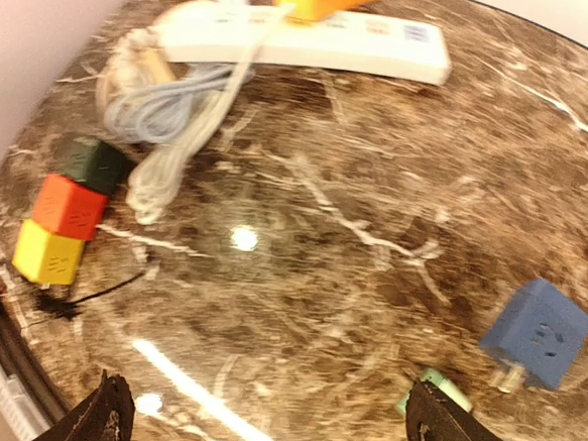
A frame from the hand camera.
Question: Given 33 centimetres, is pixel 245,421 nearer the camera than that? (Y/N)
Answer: Y

